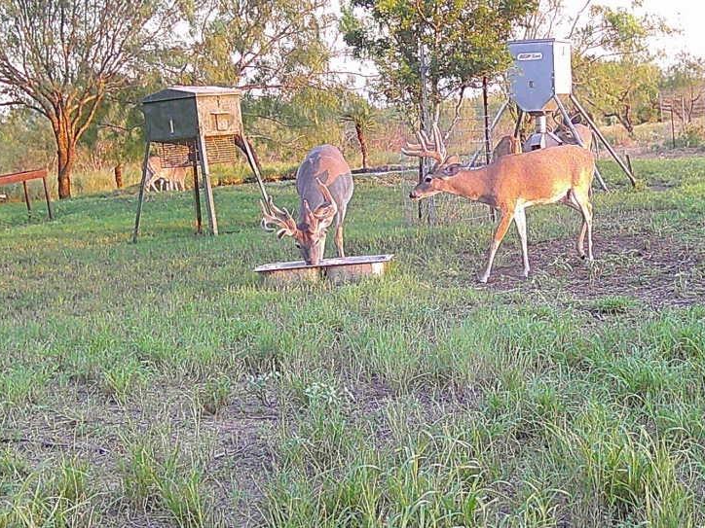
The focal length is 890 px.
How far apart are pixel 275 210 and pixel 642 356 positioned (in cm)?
398

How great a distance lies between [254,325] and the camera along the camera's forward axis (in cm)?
577

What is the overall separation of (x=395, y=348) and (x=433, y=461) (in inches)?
60.0

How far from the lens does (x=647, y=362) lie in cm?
423

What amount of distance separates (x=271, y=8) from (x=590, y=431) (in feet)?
64.1

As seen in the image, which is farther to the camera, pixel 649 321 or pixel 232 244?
pixel 232 244

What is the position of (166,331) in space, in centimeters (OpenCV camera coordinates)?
(-120, 43, 582)

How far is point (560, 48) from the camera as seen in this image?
43.5 feet

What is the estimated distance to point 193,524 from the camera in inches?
121

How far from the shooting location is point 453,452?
3402mm

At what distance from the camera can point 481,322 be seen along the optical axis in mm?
5484

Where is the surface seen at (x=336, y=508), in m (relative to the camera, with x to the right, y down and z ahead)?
(-0.05, 0.82, 3.02)

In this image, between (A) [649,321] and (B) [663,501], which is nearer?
(B) [663,501]

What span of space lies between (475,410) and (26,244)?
9315mm

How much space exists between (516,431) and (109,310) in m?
4.18

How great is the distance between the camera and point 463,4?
10421 millimetres

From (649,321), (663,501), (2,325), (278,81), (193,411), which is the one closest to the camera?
(663,501)

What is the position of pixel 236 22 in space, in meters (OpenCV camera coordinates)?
(-2.73, -5.69, 21.24)

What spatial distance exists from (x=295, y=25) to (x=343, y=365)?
700 inches

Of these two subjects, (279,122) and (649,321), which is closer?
(649,321)

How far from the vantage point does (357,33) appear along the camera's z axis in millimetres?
11193

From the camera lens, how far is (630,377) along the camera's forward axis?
4.10 metres

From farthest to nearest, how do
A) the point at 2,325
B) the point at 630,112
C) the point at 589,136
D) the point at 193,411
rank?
1. the point at 630,112
2. the point at 589,136
3. the point at 2,325
4. the point at 193,411
